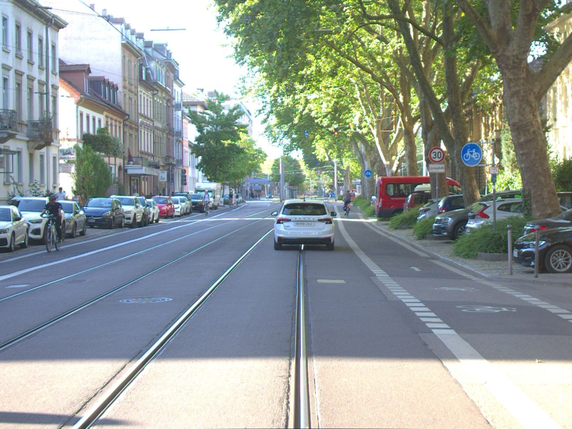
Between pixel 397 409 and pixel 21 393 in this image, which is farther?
pixel 21 393

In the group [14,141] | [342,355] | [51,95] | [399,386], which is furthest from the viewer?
[51,95]

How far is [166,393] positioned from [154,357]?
1.98 meters

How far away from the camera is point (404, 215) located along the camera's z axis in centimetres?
6365

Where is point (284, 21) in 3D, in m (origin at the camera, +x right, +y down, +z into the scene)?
(-0.04, -5.98, 38.11)

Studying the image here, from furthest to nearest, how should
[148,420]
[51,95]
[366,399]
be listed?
[51,95] → [366,399] → [148,420]

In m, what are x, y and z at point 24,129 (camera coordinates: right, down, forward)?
(-13.08, -4.23, 61.54)

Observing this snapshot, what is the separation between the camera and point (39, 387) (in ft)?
32.7

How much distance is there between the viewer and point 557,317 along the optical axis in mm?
15814

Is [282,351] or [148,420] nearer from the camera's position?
[148,420]

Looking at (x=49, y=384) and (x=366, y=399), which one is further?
(x=49, y=384)

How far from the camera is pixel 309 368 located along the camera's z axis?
11156mm

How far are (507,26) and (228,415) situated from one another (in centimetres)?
2473

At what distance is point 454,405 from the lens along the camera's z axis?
9.09 m

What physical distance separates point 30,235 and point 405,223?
72.5 feet

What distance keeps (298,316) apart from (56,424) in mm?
7446

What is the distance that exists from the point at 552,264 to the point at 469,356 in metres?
14.2

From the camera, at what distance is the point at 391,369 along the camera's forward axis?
10826mm

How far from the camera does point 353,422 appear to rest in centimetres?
831

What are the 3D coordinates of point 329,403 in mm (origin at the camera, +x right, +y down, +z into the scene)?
(320, 1380, 9000)

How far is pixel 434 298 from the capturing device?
1859 cm

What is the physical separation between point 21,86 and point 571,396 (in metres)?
58.4

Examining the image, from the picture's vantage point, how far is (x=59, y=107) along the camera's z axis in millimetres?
74365
